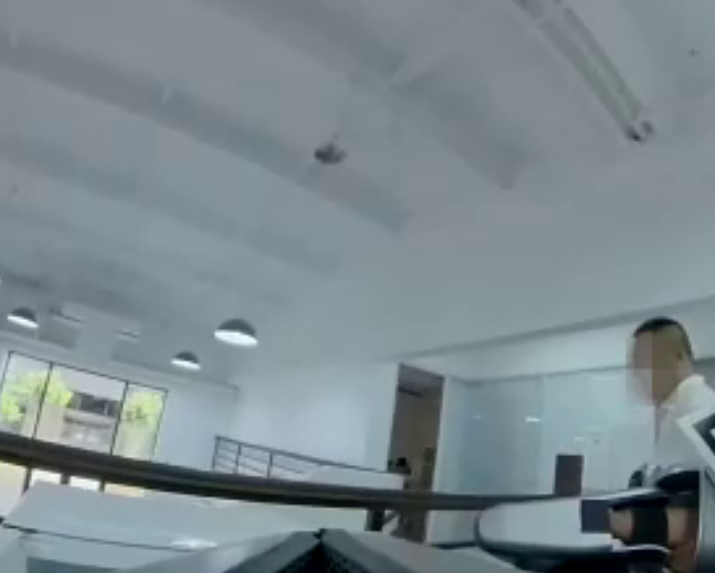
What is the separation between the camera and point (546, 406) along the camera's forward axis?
15.124 feet

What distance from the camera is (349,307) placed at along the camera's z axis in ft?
16.494

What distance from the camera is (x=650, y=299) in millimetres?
2463

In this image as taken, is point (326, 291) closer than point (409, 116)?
No

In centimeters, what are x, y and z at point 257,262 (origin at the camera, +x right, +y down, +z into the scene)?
(-139.9, -34.8, 550.3)

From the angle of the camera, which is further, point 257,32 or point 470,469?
point 470,469

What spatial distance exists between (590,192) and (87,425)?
24.962 ft

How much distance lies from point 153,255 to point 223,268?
3.518 feet

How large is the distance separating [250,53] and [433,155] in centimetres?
182.9

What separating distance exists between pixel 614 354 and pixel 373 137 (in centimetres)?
335.8

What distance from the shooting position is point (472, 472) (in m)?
4.990

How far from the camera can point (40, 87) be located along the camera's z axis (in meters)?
2.957

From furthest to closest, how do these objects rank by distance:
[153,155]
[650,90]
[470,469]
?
[470,469], [153,155], [650,90]

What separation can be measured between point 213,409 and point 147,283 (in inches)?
101.55

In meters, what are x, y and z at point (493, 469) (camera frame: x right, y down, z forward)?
(1.842, 2.380, 4.800)

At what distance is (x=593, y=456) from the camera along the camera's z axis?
399.1cm

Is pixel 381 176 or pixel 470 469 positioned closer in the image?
pixel 381 176

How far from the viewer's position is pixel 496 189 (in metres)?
3.837

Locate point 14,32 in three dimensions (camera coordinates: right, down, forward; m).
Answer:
(-2.828, -2.291, 2.431)

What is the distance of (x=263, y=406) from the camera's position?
653.6 cm

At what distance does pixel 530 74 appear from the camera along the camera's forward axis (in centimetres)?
268.2

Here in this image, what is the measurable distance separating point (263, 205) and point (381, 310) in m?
1.844

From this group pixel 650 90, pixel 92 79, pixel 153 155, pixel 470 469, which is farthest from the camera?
pixel 470 469
